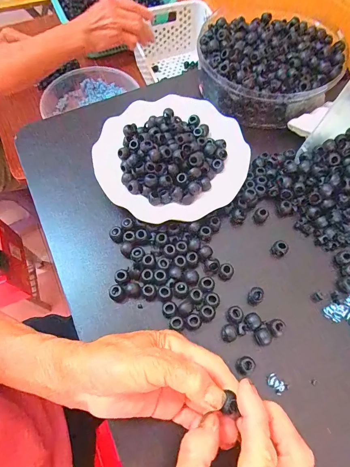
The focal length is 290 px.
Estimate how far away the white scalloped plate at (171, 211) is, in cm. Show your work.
Edge pixels: (91, 156), (251, 156)
Real size ≈ 19.4 cm
Size in pixels = 251 - 91 = 160 px
Depth = focal length · real size / size in pixels = 290 · 19.4 / 160 = 35.2 cm
